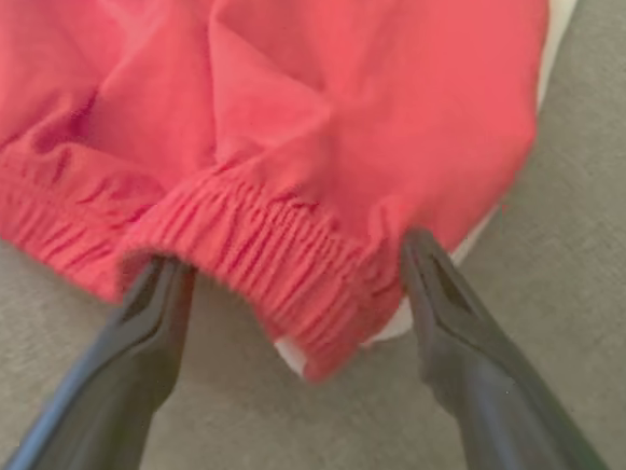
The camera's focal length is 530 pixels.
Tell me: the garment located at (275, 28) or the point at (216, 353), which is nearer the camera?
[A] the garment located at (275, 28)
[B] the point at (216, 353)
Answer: B
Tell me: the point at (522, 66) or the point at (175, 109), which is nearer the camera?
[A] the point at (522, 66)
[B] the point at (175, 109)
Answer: B
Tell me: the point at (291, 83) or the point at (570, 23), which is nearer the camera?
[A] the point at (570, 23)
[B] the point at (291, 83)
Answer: B
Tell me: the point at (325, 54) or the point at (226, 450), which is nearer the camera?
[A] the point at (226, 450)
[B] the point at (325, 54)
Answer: A
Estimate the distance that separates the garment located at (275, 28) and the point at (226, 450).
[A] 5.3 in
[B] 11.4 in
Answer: A
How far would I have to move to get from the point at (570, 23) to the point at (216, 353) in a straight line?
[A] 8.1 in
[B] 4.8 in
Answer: A
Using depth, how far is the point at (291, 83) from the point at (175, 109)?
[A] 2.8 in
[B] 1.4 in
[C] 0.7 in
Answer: B
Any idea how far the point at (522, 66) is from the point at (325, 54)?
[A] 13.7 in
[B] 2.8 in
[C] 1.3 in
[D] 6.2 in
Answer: B
